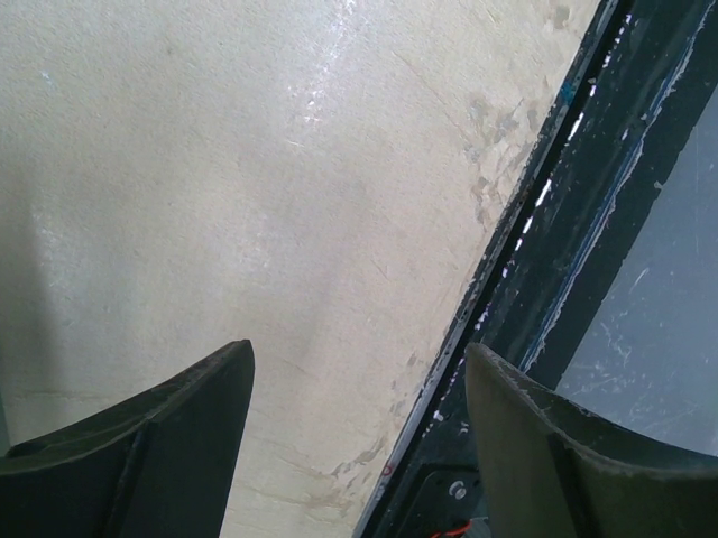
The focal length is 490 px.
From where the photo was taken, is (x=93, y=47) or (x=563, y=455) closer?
(x=563, y=455)

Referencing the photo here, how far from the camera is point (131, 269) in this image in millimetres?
217

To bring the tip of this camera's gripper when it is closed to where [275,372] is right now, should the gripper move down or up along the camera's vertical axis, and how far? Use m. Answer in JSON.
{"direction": "down", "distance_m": 0.032}

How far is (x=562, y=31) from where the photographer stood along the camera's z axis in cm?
27.4

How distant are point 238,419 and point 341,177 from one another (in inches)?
5.72

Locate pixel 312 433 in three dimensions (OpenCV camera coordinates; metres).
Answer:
(-0.028, 0.100, 0.297)

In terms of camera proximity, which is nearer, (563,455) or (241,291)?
(563,455)

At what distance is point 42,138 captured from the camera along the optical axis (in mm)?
186

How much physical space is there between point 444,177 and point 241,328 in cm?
13.9

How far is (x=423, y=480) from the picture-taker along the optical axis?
0.352 m

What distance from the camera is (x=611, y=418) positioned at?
0.441 m

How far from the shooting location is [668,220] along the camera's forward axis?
371 millimetres

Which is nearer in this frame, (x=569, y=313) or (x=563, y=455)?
(x=563, y=455)

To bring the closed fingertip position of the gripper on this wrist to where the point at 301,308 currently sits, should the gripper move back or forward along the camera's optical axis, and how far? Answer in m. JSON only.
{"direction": "forward", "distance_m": 0.114}

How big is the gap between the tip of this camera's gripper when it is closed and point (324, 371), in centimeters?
14.1

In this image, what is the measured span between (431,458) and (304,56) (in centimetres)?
28.1

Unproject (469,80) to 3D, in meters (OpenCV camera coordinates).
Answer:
(0.060, -0.102, 0.259)

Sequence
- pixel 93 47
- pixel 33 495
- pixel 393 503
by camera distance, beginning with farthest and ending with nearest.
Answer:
pixel 393 503 → pixel 93 47 → pixel 33 495

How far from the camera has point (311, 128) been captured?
0.230 meters

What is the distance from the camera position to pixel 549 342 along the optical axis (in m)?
0.358

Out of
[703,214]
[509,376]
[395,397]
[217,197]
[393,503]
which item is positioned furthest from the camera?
[703,214]

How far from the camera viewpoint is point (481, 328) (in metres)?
0.327

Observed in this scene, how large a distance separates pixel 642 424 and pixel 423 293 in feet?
1.095

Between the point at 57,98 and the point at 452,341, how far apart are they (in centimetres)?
25.0

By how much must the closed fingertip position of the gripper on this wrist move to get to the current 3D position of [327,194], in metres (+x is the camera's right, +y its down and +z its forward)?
(-0.016, -0.063, 0.097)

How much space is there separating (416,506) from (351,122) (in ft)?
0.908

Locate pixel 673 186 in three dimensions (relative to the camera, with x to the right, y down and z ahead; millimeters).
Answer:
(242, -63, 359)
